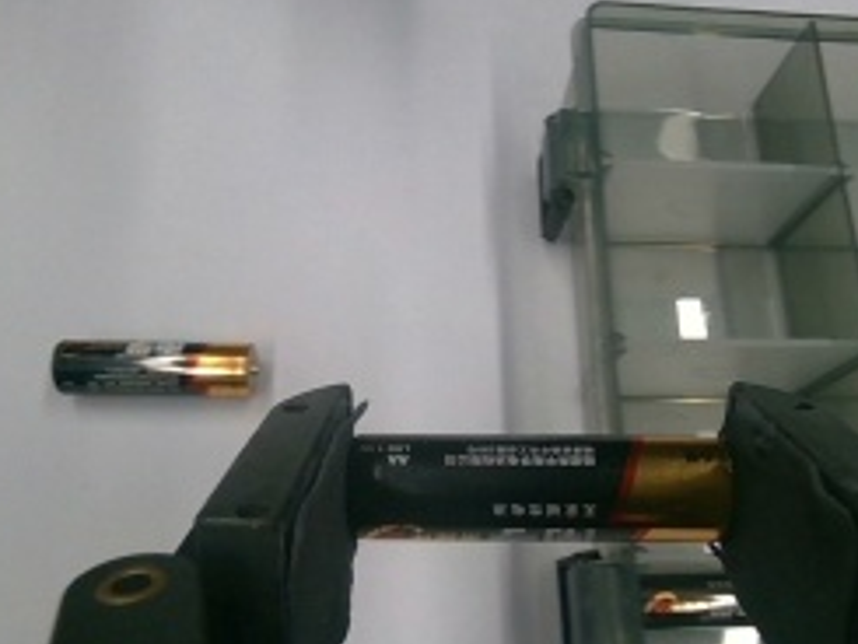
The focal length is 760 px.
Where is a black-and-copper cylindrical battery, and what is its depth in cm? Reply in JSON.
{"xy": [99, 365], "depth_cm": 19.0}
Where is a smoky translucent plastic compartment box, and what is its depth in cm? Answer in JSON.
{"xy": [831, 232], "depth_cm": 19.7}
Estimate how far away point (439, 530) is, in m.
0.086
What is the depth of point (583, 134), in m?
0.192
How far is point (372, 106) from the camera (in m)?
0.234
